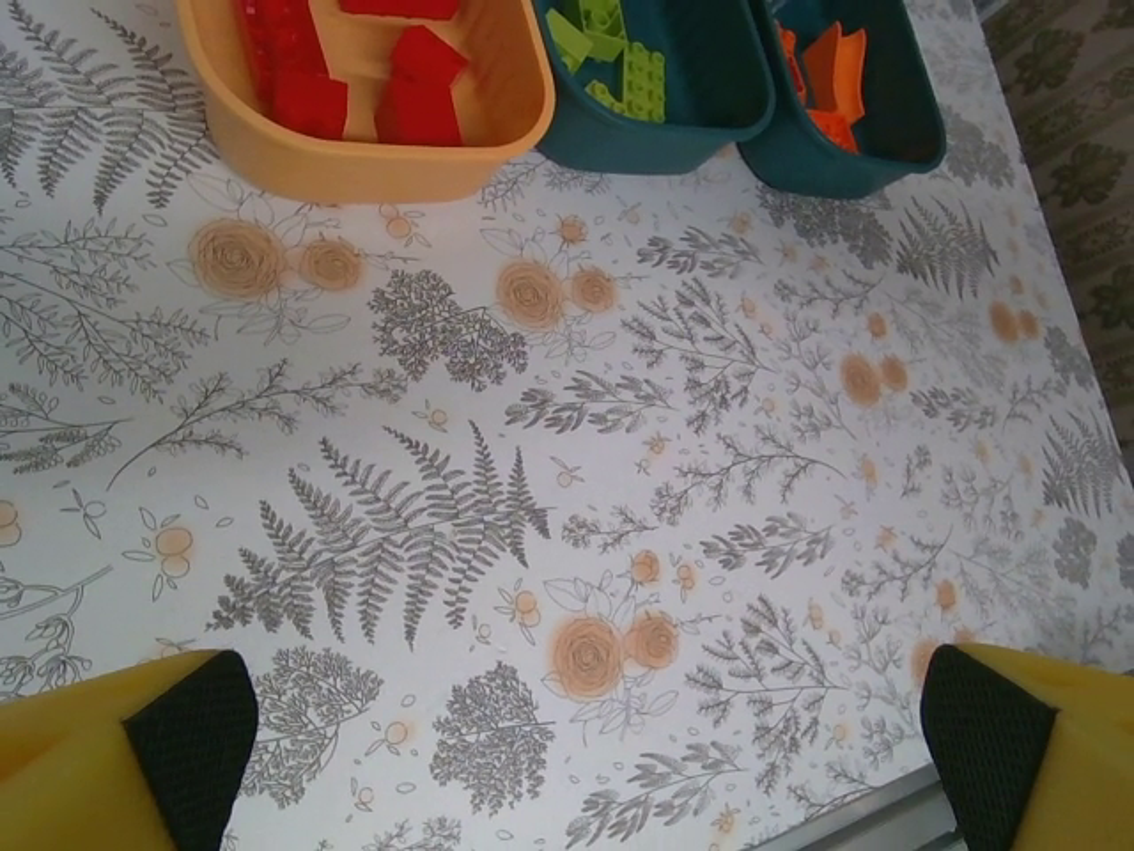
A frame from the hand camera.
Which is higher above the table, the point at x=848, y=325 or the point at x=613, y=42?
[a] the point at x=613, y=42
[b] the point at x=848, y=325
[a]
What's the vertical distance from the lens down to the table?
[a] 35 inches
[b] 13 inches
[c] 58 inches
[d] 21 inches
[b]
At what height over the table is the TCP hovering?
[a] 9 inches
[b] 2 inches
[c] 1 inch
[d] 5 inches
[a]
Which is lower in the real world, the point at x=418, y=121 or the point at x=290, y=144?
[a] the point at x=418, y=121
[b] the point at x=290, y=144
[a]
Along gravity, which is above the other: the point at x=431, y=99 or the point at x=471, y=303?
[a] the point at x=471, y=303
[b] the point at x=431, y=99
[b]
